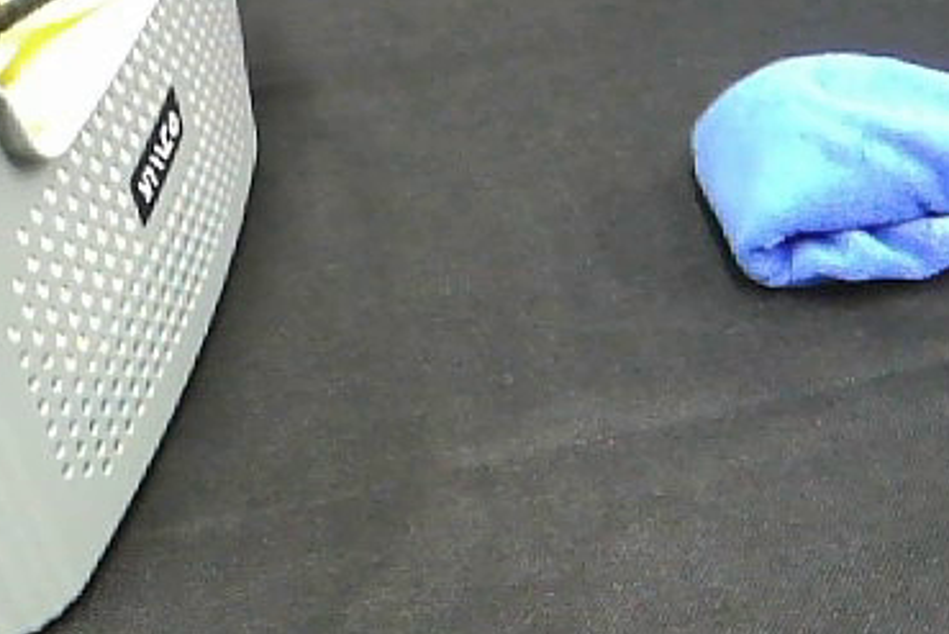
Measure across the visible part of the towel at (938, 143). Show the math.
Actual size ≈ 8.0 cm
Opposite edges: (934, 71), (946, 268)
Apparent size = √((946 − 934)² + (268 − 71)²) = 197 px
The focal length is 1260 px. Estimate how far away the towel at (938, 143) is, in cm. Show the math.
Distance = focal length × actual size / apparent size = 1260 × 8.0 / 197 = 51.2 cm
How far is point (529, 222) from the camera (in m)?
0.576
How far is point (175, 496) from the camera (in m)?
0.491
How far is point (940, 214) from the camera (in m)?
0.497
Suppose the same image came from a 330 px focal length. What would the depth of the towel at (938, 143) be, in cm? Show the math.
Distance = focal length × actual size / apparent size = 330 × 8.0 / 197 = 13.4 cm
